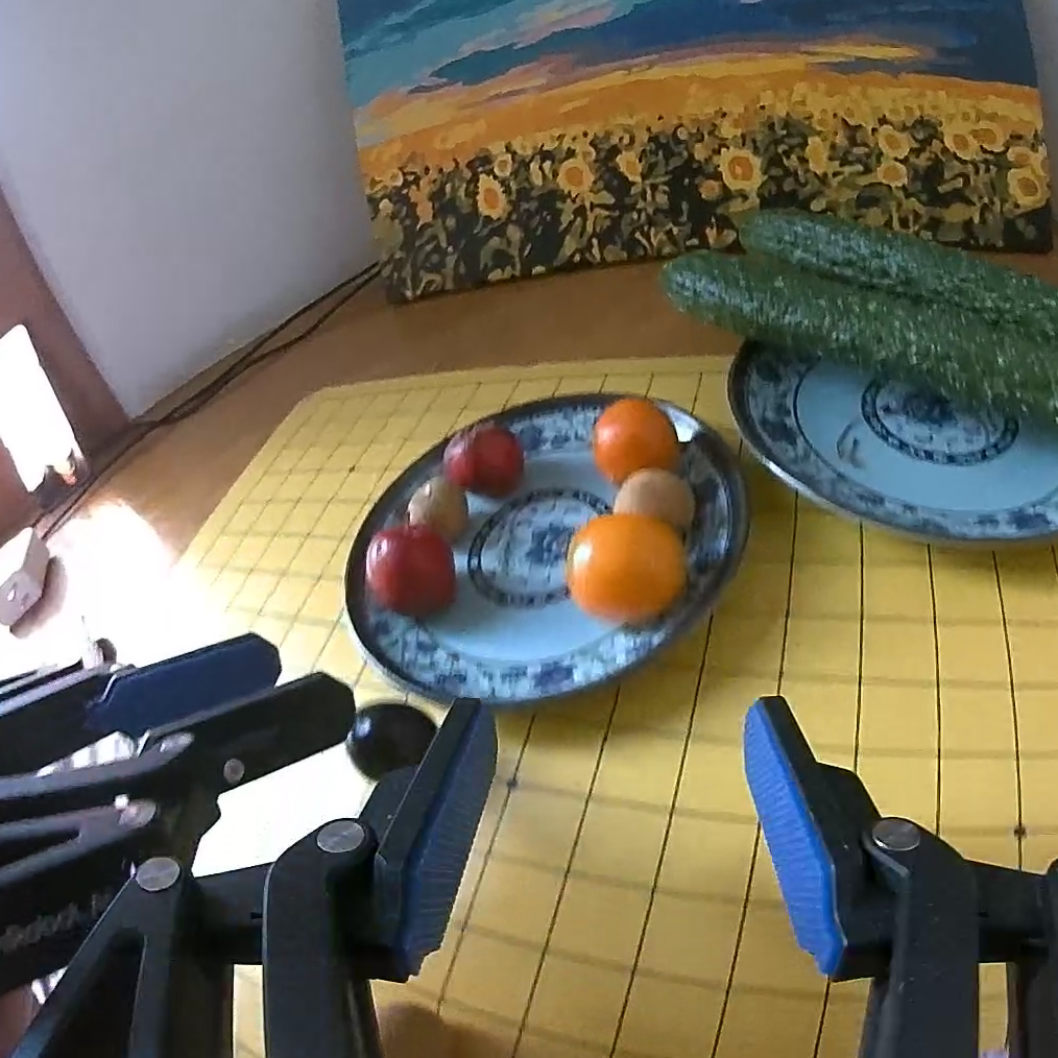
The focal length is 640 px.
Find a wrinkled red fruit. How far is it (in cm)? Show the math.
Pixel: (410, 559)
Opposite edges: (403, 525), (416, 617)
Apparent span = sqrt((416 - 403)**2 + (617 - 525)**2) = 93 px
True span ~ 3.1 cm
Distance = focal length * true span / apparent span = 640 * 3.1 / 93 = 21.3 cm
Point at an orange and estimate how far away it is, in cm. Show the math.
Pixel: (624, 569)
Opposite edges: (567, 569), (686, 569)
Apparent span = 686 - 567 = 119 px
True span ~ 3.4 cm
Distance = focal length * true span / apparent span = 640 * 3.4 / 119 = 18.3 cm
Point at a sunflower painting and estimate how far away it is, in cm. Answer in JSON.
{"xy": [601, 51], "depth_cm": 33.1}
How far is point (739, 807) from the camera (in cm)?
15.7
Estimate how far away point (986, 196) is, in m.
0.33
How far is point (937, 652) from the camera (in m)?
0.17
